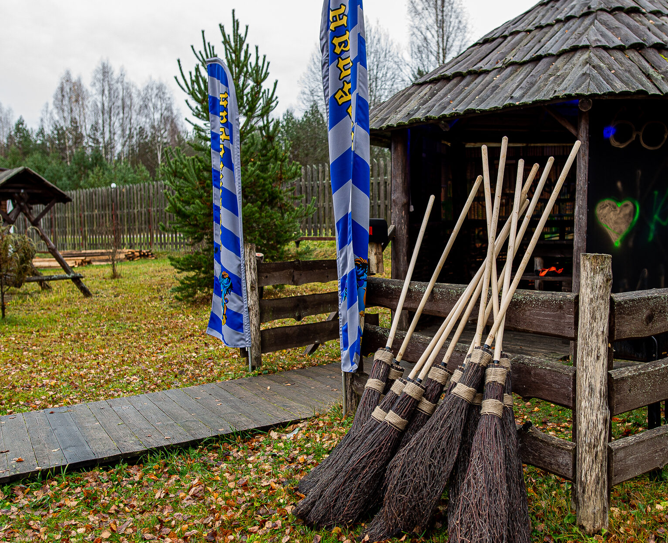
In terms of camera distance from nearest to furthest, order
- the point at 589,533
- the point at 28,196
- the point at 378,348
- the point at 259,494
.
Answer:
the point at 589,533
the point at 259,494
the point at 378,348
the point at 28,196

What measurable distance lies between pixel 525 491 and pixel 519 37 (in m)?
6.13

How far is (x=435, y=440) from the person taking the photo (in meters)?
2.56

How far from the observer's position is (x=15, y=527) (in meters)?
2.92

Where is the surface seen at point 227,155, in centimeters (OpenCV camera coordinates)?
(-113, -123, 559)

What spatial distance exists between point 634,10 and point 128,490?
292 inches

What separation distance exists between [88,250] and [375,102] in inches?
540

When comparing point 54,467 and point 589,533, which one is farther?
point 54,467

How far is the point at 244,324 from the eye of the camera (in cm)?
558

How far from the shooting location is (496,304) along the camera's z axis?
2.73 m

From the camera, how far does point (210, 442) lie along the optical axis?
3941mm

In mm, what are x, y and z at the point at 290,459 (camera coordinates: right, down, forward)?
(-306, 1309, 3676)

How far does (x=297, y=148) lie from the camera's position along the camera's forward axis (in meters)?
24.9

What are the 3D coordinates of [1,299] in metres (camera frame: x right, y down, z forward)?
(-5.56, 0.48, 8.82)

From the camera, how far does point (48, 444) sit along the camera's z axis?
3.78m

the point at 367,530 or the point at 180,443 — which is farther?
the point at 180,443

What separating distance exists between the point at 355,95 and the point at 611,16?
14.0 feet

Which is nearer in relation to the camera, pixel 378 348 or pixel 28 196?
pixel 378 348

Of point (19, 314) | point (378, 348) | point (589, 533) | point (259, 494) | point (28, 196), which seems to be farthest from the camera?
point (28, 196)

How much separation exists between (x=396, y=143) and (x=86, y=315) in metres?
6.26

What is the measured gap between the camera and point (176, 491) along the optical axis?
131 inches

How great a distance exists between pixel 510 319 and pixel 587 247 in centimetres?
301

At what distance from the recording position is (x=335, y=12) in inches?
153
